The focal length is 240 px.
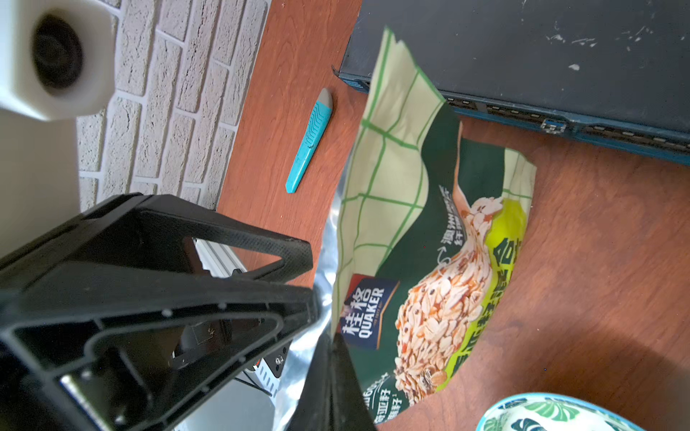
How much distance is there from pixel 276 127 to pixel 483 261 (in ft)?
1.29

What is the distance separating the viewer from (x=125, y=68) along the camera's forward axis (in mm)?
416

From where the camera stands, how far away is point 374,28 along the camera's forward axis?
10.70 inches

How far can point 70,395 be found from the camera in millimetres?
71

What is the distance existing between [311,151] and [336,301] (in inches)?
12.21

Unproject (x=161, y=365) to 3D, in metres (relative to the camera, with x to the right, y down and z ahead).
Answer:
(-0.065, 0.055, 0.092)

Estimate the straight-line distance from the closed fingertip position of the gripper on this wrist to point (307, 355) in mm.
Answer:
12

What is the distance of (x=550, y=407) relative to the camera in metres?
0.18

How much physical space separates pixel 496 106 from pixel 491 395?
24.0cm

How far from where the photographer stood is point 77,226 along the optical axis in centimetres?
8.6

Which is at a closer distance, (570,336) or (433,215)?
(433,215)

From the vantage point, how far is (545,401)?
0.17 metres

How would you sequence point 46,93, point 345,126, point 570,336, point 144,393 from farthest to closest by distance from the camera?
point 345,126 > point 570,336 > point 144,393 > point 46,93

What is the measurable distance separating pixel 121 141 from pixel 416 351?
57.9cm

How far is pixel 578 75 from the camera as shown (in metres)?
0.17

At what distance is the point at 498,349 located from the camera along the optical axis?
0.22 meters

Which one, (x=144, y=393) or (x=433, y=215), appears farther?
(x=433, y=215)

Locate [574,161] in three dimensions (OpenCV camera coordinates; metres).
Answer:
(0.196, -0.038, 0.196)

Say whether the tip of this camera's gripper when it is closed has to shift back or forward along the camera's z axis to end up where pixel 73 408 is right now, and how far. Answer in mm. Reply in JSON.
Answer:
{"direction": "back", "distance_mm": 22}

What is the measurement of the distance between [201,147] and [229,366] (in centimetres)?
56.4

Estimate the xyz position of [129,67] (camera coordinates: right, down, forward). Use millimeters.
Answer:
(-353, -233, 419)

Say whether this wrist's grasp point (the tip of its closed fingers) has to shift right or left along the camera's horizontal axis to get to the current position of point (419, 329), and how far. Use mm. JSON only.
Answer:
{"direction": "right", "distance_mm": 49}

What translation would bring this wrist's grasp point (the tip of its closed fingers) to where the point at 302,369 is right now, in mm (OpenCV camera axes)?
(-14, 11, 6)

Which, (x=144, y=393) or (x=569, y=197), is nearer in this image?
(x=144, y=393)

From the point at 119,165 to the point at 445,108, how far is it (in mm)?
586

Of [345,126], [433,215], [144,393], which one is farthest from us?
[345,126]

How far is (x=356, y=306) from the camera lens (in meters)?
0.11
